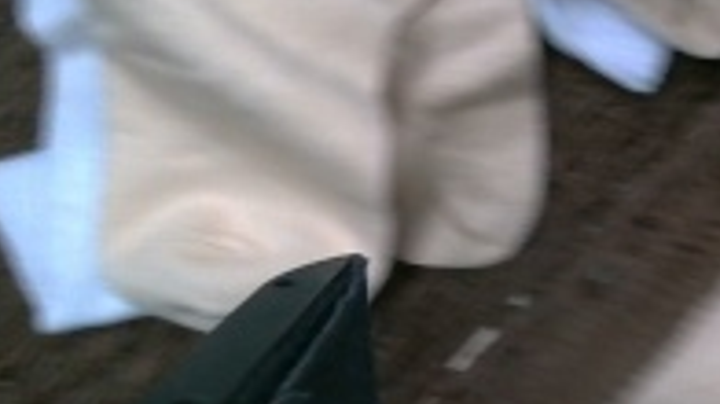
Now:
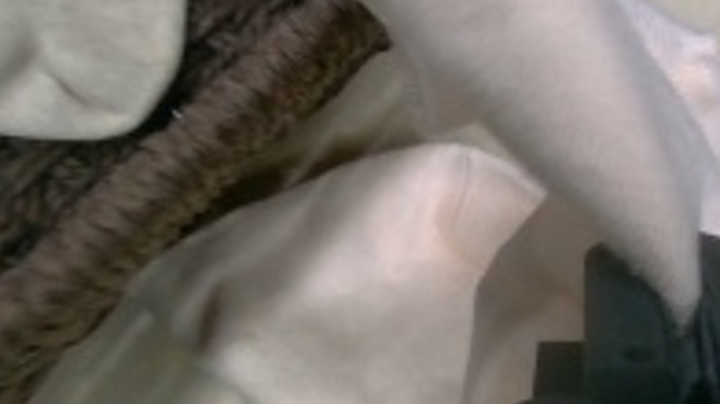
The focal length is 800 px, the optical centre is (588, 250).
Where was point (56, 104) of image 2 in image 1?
[454, 238]
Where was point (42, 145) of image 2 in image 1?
[437, 268]
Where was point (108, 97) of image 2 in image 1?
[492, 231]
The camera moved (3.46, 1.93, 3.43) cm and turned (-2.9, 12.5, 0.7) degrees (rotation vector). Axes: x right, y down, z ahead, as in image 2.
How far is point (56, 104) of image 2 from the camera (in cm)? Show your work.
Same point in image 1: (454, 238)
Lens distortion: small
With the camera's turn undone = (454, 238) rotated by (2.9, -12.5, -0.7) degrees = (264, 198)
Parallax in x = 264 - 56 = 208 px
Pixels from centre = 264 - 588 = -324 px
Depth = (focal length × move right - pixels from centre × move ahead) / parallax = (800 × 3.46 - (-324) × 3.43) / 208 = (2768 - (-1111.32)) / 208 = 3879.32 / 208 = 18.7 cm
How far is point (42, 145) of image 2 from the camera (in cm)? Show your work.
Same point in image 1: (437, 268)
Lens distortion: small
With the camera's turn undone = (437, 268) rotated by (2.9, -12.5, -0.7) degrees = (245, 230)
Parallax in x = 245 - 42 = 203 px
Pixels from centre = 245 - 588 = -343 px
Depth = (focal length × move right - pixels from centre × move ahead) / parallax = (800 × 3.46 - (-343) × 3.43) / 203 = (2768 - (-1176.49)) / 203 = 3944.49 / 203 = 19.4 cm
